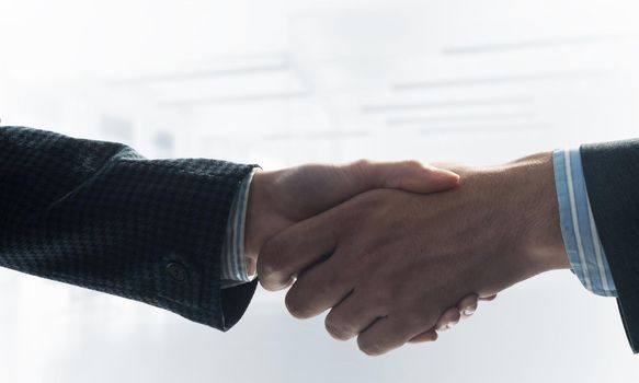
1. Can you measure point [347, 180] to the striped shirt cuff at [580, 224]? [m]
0.151 m
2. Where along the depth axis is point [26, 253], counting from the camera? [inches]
That's 20.1 in.
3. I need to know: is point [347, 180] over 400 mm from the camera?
yes
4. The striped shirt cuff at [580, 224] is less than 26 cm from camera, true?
no
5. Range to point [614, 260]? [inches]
Point [614, 260] sits about 18.0 in away.
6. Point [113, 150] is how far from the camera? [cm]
Close to 54.1 cm.
